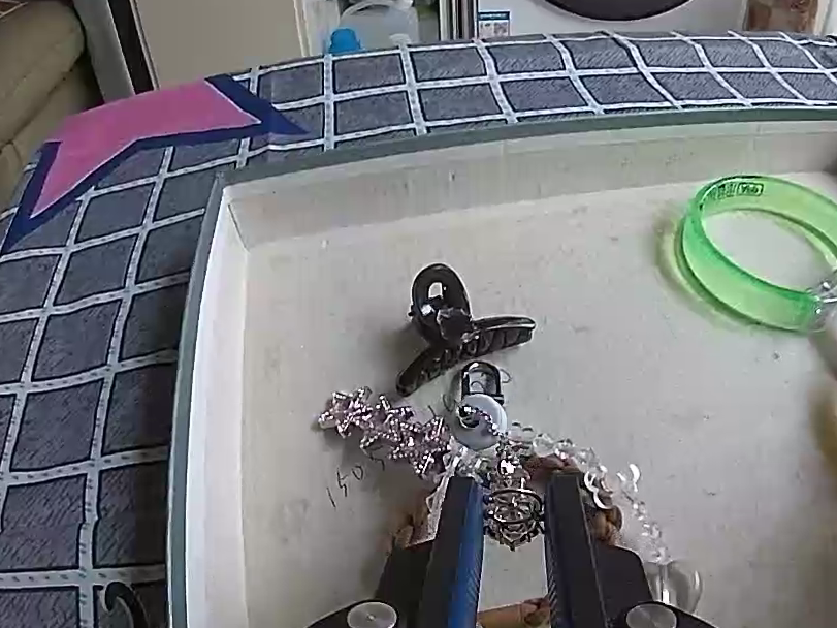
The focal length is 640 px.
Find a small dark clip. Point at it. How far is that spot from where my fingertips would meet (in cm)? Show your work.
Where the fingertips would meet: at (513, 499), depth: about 13.1 cm
Small dark clip: at (442, 313), depth: about 18.4 cm
Forward = object depth - fingertip depth = 18.4 - 13.1 = 5.3 cm
Right of the fingertips: about -2.1 cm
Down from the fingertips: about -4.0 cm
Straight-line distance = sqrt(forward^2 + right^2 + down^2) = sqrt(5.3^2 + (-2.1)^2 + (-4.0)^2) = 7.0 cm
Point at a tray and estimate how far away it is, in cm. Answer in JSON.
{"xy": [556, 225], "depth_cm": 23.7}
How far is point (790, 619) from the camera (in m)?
0.143
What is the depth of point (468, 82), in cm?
31.7
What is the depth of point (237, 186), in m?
0.210
